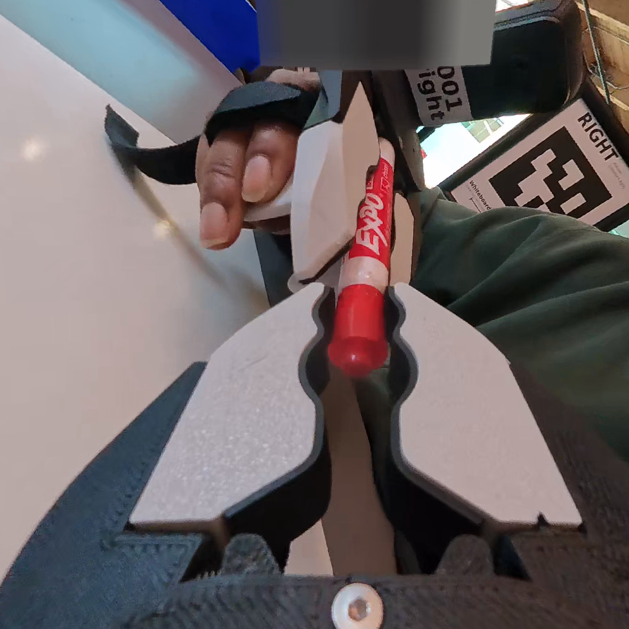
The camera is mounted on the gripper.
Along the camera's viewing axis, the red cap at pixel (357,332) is 12.4 centimeters out.
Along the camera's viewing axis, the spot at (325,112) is 15.1 centimeters out.
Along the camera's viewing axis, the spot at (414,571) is 24.1 centimeters out.
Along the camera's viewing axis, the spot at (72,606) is 5.7 centimeters out.
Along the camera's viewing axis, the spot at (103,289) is 20.3 centimeters out.
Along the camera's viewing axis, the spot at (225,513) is 6.6 centimeters out.
